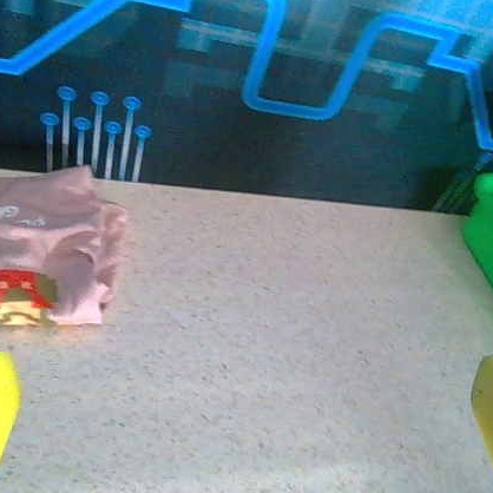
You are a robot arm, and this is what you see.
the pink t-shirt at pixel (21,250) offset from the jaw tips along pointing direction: 12.5 inches
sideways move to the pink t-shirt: 8.8 inches to the left
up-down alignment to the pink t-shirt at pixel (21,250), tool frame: 6.8 inches down
